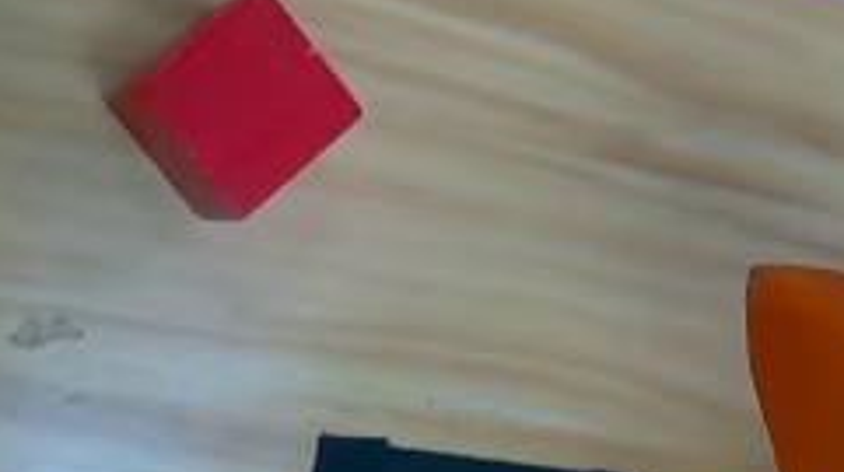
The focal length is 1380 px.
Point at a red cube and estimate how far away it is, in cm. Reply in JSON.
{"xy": [239, 99], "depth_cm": 31.8}
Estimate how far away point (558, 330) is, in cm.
38.8
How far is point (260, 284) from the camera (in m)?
0.362
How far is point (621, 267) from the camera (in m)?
0.393
